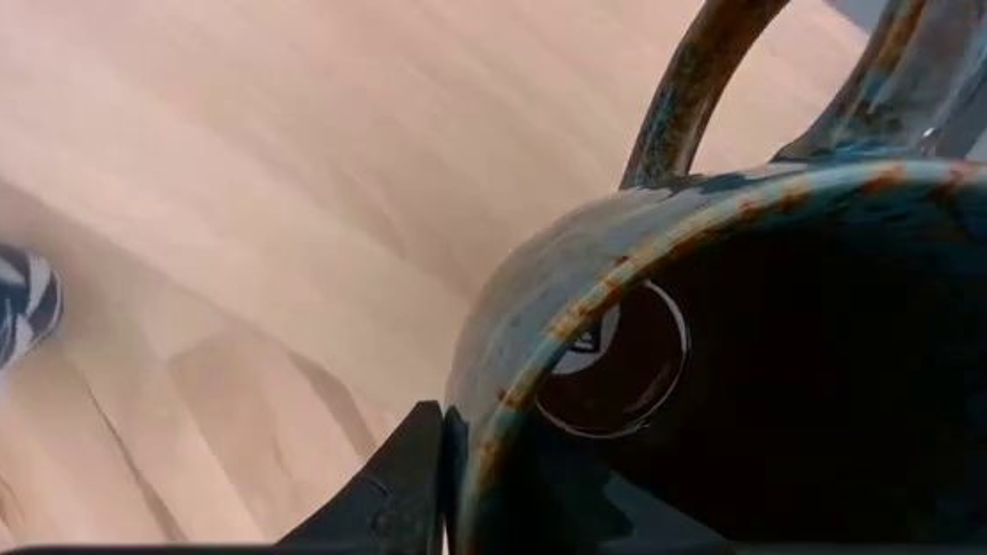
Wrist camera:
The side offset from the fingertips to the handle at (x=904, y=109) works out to 56mm to the right.
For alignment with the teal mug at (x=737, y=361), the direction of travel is right.
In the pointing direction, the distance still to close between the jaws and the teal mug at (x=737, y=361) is 46mm.
